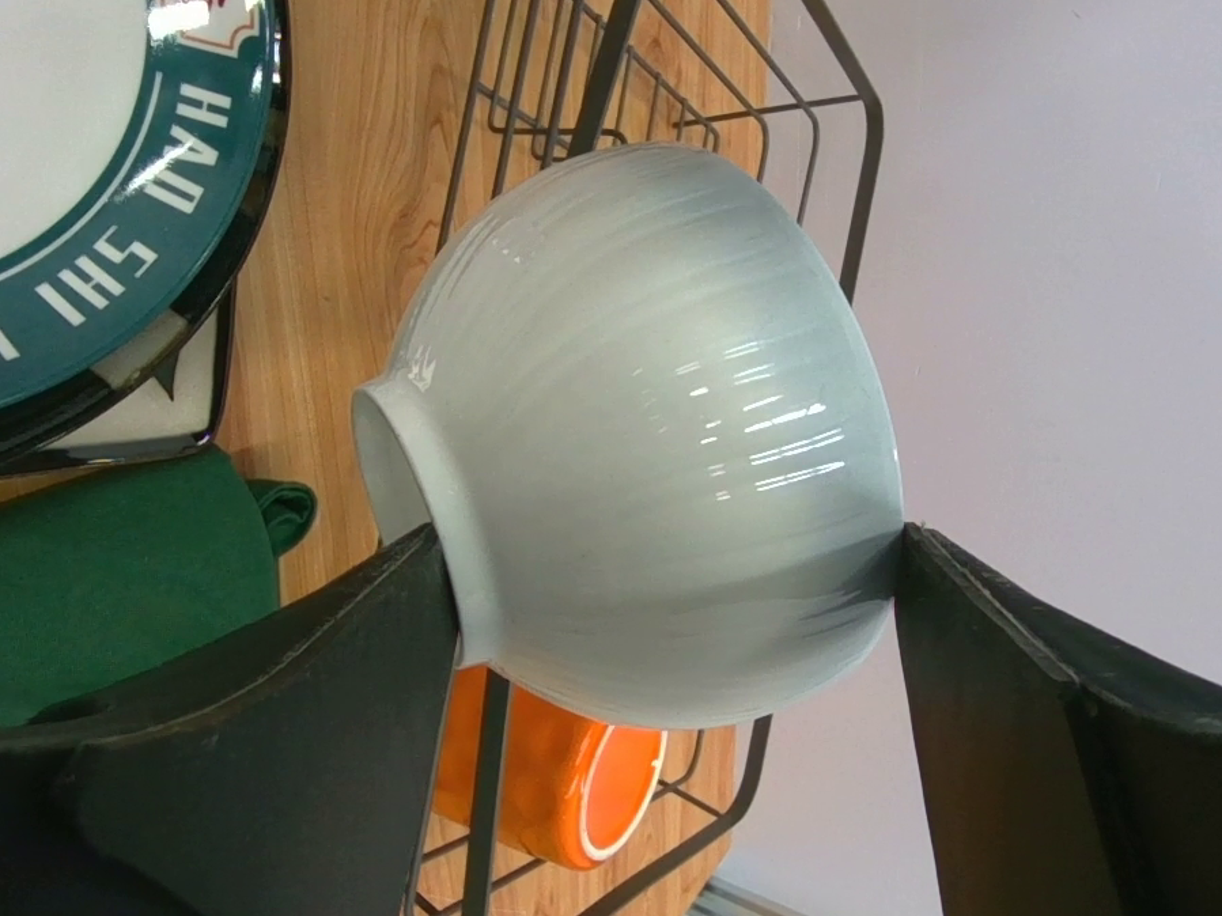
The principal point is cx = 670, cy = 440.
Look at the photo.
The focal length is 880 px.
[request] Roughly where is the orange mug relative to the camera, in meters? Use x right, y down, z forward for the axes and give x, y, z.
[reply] (-0.033, 0.123, 0.328)
